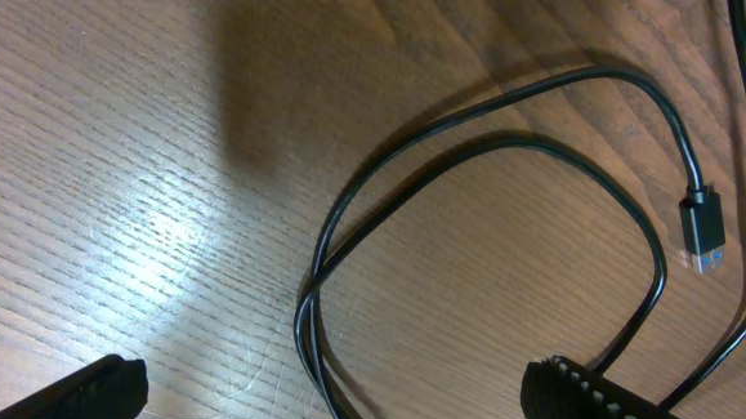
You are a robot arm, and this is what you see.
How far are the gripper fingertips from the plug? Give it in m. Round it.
0.20 m
